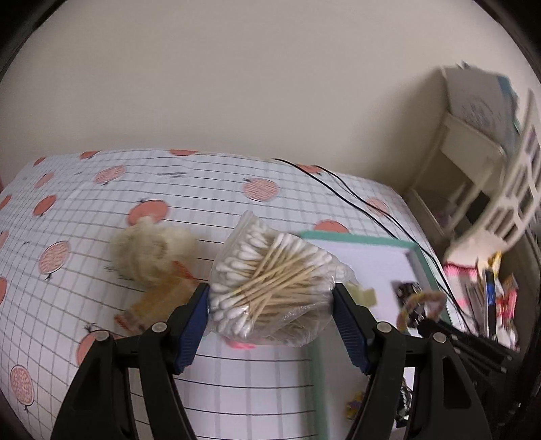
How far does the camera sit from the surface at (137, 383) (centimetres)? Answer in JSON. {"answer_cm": 13.0}
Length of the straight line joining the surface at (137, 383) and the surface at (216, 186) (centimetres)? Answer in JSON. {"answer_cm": 31.9}
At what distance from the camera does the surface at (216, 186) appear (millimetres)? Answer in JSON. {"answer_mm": 351}
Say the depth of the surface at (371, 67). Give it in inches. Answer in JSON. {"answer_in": 12.3}
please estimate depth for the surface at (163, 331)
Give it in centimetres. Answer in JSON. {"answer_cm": 6.8}
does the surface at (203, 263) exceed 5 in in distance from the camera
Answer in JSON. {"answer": true}
